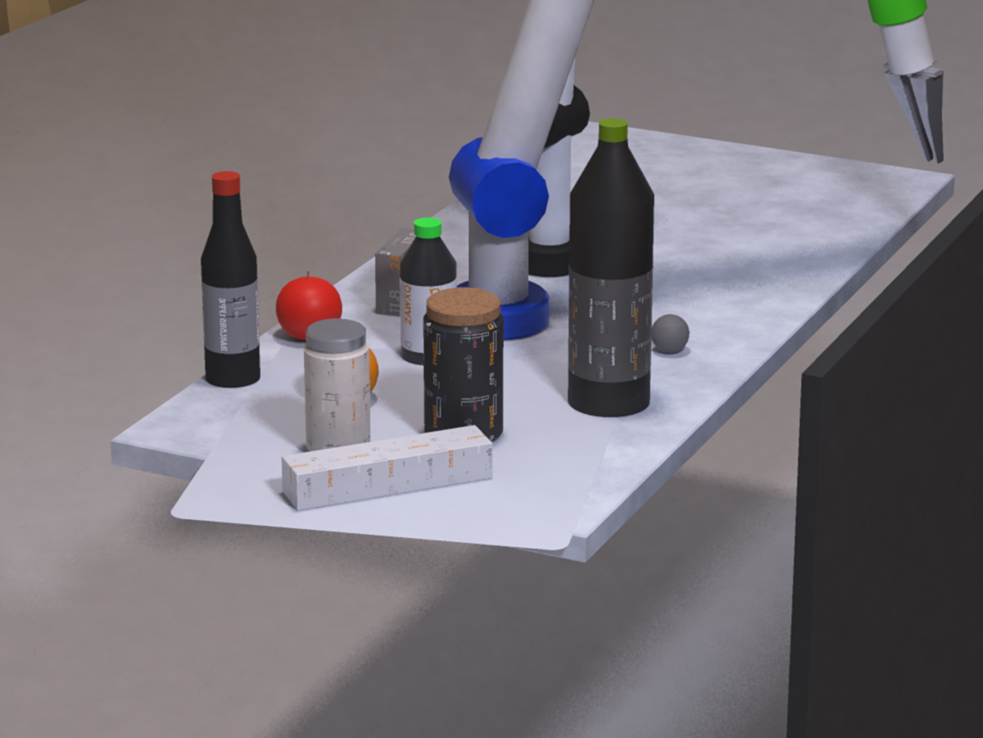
distance from the jar @ <337, 384> to the bottle @ <610, 280> is roughly 0.31 meters
The bottle @ <610, 280> appears at a camera distance of 3.21 meters.
The point at <528, 328> lies at roughly 3.47 meters from the camera.
The camera's distance to the jar @ <337, 384> comes out to 3.13 meters.
